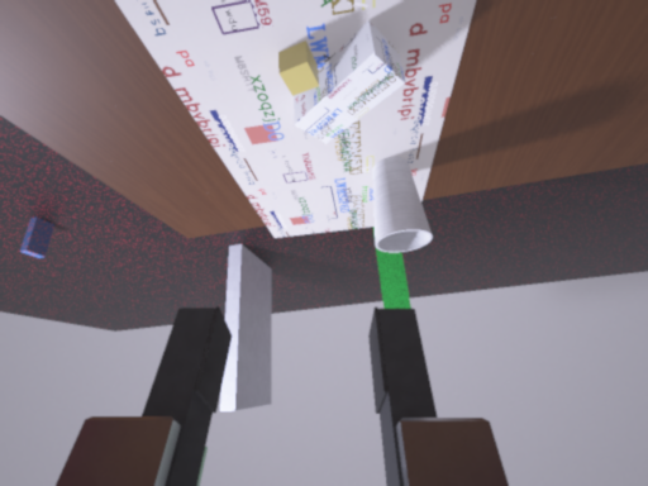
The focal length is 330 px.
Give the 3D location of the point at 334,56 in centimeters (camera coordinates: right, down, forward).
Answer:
(0.9, -16.0, 28.3)

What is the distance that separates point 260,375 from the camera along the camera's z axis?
8.292 feet

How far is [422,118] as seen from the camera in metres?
0.36

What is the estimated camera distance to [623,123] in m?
0.39

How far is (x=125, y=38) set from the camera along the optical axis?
261mm

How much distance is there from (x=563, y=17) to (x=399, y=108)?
5.74 inches

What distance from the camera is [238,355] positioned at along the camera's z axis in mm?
2240

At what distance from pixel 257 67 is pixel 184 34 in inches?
2.41

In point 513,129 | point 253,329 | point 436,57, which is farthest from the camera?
point 253,329

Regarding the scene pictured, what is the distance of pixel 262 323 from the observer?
2721mm

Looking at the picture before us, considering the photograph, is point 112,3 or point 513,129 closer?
point 112,3

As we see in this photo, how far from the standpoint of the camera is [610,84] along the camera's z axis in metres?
0.33

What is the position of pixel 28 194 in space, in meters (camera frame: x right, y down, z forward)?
(-1.595, -0.263, 1.779)

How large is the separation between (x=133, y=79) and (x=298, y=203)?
265mm

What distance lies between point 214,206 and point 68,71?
9.65 inches

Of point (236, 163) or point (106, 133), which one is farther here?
point (236, 163)

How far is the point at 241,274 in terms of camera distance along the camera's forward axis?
2461 mm
